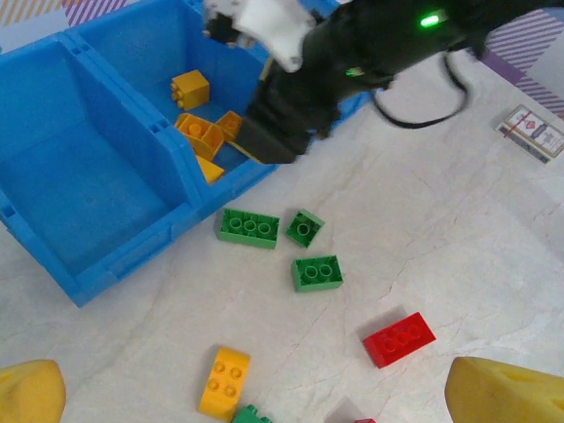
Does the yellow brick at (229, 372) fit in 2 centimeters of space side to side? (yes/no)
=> no
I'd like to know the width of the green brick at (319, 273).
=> about 3.6 centimeters
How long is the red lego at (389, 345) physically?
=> about 6.8 centimeters
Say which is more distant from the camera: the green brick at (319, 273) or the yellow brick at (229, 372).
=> the green brick
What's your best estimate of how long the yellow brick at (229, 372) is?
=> about 6.0 centimeters
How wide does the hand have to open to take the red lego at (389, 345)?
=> about 3.1 centimeters
